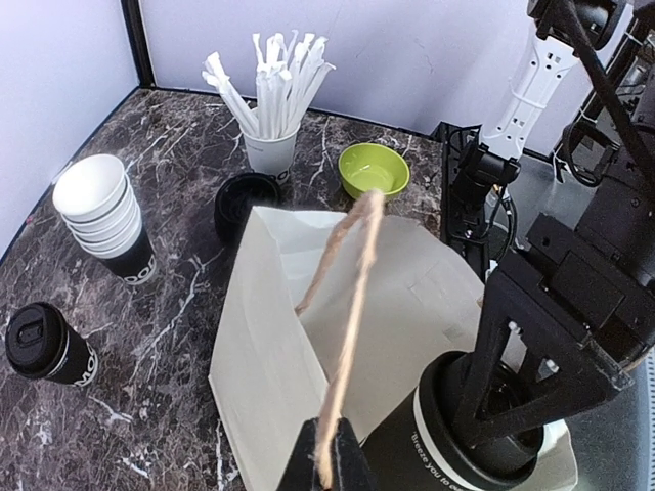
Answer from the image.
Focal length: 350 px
camera to the spot at pixel column 26, row 140 distance pls
(in millimetres) Roughly is fine. 459
camera to the spot at pixel column 78, row 378 distance pls
(in millimetres) Roughly is fine. 333
camera to the spot at pixel column 80, row 356 distance pls
(in millimetres) Roughly is fine. 330
camera to the spot at pixel column 77, row 63 distance pls
(in millimetres) Roughly is fine. 521
camera to the spot at pixel column 583, row 233 distance pls
(in millimetres) Roughly is fine. 119
camera to the spot at pixel column 618, row 165 distance pls
(in millimetres) Roughly is fine. 105
What is the distance between the camera and the spot at pixel column 575, row 395 in millimetres? Roughly is fine. 92
